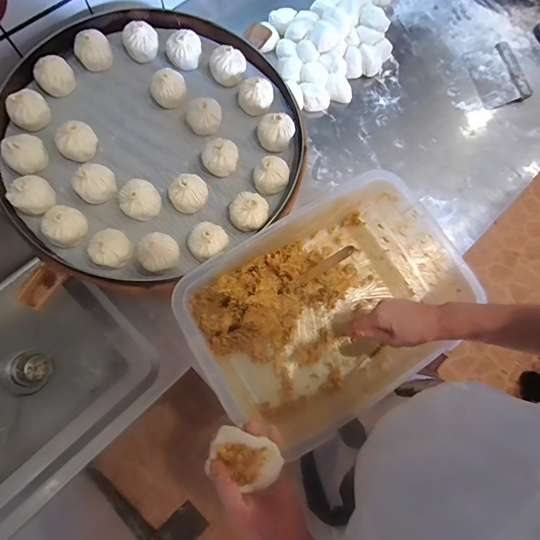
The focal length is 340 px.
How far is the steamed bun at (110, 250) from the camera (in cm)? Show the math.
Opposite edges: (86, 249), (133, 249)
Actual size ~ 7.3 cm
Size in the image = 133 - 86 = 47 px
Distance = focal length * actual size / size in the image = 340 * 7.3 / 47 = 52.8 cm
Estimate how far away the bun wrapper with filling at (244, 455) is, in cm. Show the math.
Opposite edges: (210, 442), (278, 476)
Actual size ~ 8.8 cm
Size in the image = sqrt((278 - 210)**2 + (476 - 442)**2) = 76 px
Distance = focal length * actual size / size in the image = 340 * 8.8 / 76 = 39.4 cm
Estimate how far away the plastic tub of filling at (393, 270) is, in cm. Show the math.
Opposite edges: (212, 389), (438, 224)
Actual size ~ 45.2 cm
Size in the image = sqrt((438 - 212)**2 + (389 - 224)**2) = 280 px
Distance = focal length * actual size / size in the image = 340 * 45.2 / 280 = 54.9 cm
